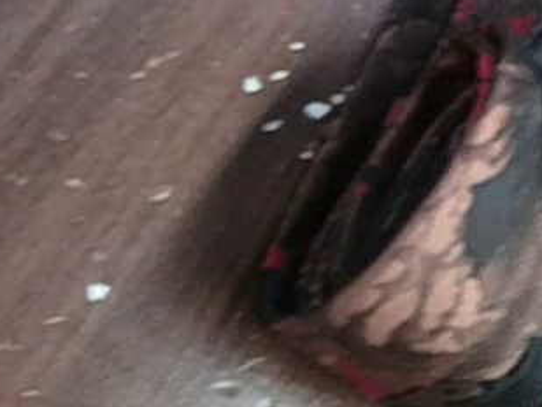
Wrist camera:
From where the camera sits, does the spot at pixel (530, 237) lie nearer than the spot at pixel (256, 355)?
yes
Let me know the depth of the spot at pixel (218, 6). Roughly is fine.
roughly 129 mm
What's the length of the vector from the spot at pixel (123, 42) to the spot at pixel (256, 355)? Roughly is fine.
roughly 69 mm
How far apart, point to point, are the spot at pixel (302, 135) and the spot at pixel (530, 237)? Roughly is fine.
roughly 56 mm
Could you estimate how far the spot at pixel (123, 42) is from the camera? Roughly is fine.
roughly 117 mm
